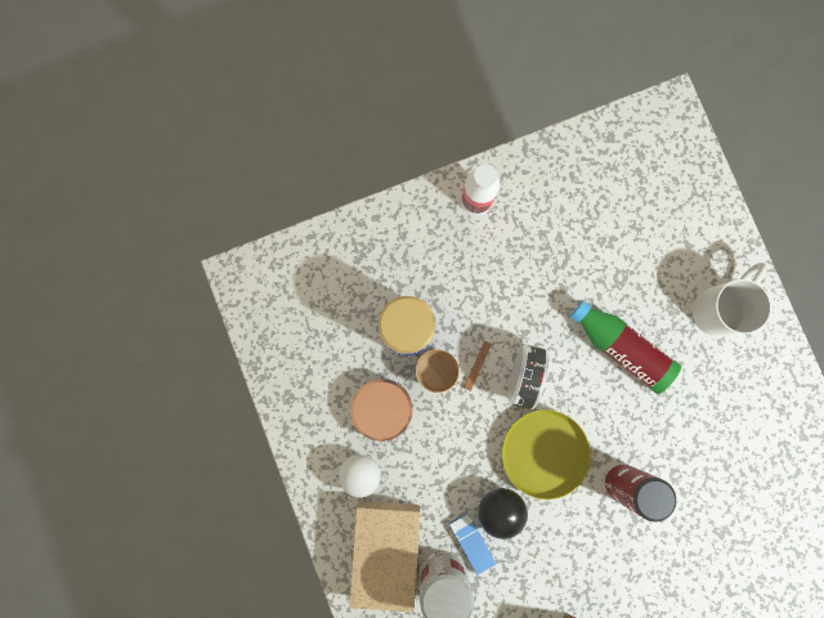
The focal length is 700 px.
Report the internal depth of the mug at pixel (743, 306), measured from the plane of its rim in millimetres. 75
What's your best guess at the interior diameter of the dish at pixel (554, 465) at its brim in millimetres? 119
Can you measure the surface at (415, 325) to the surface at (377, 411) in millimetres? 145
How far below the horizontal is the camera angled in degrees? 85
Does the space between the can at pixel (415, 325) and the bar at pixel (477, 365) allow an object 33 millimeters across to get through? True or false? True.
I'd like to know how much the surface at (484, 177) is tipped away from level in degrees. 1
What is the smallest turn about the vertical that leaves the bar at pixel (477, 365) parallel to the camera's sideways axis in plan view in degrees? 66
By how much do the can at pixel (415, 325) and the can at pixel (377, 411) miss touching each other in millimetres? 38
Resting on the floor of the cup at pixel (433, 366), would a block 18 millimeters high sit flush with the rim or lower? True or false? True.
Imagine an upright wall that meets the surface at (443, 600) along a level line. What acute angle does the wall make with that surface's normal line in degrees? 0
